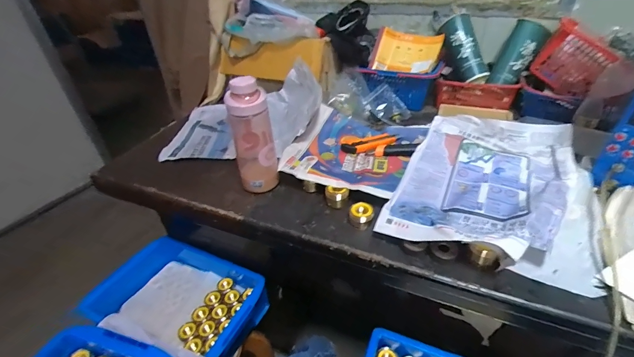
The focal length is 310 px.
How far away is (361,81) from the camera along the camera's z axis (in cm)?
85.6

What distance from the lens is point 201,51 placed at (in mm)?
1060

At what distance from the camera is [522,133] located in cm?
65.2

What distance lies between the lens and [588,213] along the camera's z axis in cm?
48.3

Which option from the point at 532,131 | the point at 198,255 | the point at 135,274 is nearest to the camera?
the point at 532,131

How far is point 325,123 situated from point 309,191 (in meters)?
0.204

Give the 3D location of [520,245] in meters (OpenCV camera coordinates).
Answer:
(0.264, 0.087, 0.405)

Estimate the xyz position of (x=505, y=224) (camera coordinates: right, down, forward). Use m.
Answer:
(0.269, 0.065, 0.444)

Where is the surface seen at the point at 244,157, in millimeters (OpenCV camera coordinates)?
(-145, -42, 624)

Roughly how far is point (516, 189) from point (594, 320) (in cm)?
21.7

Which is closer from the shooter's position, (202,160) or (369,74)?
(202,160)

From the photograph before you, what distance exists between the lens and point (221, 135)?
81.3 centimetres

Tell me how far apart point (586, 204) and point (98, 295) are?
0.973 metres

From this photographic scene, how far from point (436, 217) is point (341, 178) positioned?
187 mm

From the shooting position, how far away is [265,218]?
591 mm

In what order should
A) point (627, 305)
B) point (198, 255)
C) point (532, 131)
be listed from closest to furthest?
1. point (627, 305)
2. point (532, 131)
3. point (198, 255)

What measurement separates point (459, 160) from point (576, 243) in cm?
22.2

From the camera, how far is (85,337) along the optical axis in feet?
1.735

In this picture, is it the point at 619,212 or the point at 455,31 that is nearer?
the point at 619,212

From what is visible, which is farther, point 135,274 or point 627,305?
point 135,274

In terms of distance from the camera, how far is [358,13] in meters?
0.834

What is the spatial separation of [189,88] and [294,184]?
66.3 cm

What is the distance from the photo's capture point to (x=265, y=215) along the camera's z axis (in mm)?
595
